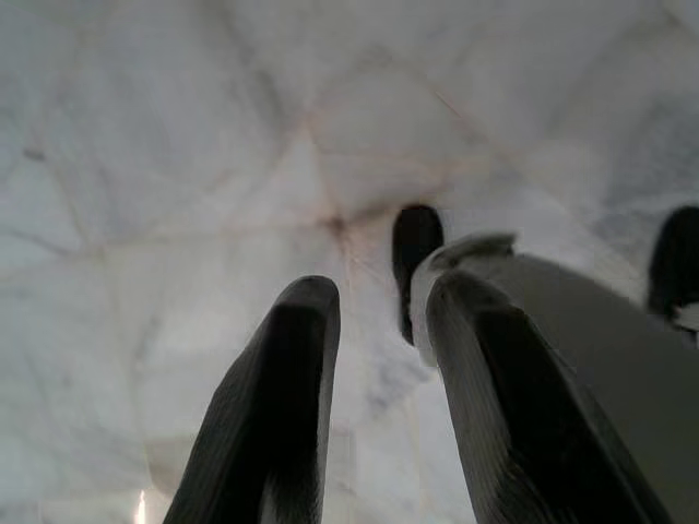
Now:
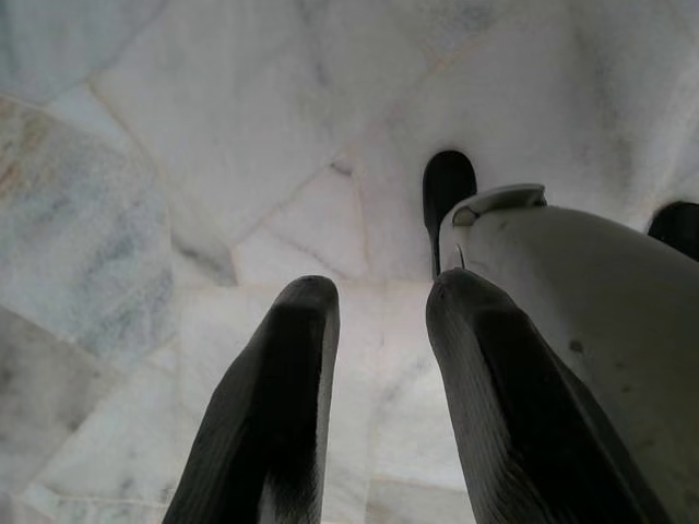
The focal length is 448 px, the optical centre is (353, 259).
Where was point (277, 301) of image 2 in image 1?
on the gripper
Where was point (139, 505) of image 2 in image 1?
out of view
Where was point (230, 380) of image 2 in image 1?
on the gripper
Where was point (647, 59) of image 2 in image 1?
out of view
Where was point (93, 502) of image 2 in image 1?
out of view
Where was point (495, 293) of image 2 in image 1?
on the gripper
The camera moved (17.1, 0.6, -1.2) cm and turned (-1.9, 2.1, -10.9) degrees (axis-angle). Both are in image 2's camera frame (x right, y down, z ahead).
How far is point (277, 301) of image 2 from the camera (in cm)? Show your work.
Match in image 1: it moves with the camera, so can't triangulate
Depth ≈ 9.9 cm
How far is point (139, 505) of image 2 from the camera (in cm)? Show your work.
Match in image 1: out of view, so can't triangulate
Depth ≈ 77.7 cm
